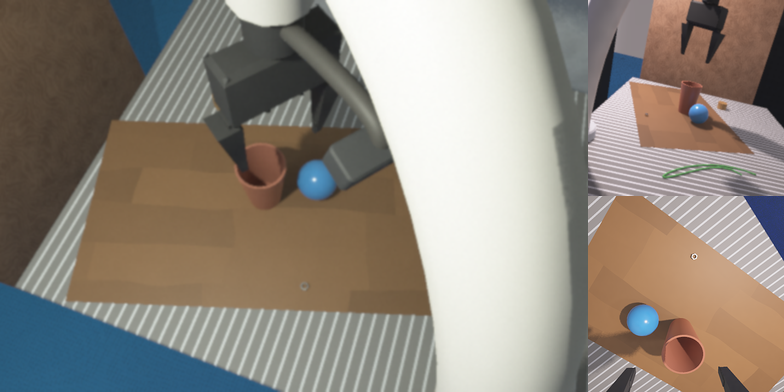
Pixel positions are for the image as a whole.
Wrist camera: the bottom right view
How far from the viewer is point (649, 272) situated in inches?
12.65

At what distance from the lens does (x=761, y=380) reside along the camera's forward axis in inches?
15.48

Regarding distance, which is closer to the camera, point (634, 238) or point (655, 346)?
point (634, 238)

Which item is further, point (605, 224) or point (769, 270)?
point (769, 270)

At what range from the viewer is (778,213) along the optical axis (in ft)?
2.335

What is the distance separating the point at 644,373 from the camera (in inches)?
14.53

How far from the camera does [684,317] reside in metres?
0.346

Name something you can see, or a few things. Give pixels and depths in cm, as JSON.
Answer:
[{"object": "nut", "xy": [696, 256], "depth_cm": 31.6}, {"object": "cup", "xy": [682, 348], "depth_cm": 32.2}, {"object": "ball", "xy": [642, 320], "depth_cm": 28.4}]

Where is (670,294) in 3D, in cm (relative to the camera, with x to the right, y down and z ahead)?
(-3.1, 0.0, 33.4)

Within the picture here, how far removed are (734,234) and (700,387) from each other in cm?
32.7

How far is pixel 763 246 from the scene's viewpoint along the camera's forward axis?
326 mm

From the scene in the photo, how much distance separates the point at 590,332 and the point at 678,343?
17.7cm

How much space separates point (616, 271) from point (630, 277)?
0.090 ft

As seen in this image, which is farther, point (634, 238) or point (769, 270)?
point (769, 270)

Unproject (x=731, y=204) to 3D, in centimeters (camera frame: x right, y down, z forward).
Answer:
(8.0, -15.6, 30.6)

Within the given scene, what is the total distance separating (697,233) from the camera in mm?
312

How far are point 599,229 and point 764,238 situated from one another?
0.296 meters

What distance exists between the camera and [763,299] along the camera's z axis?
350mm
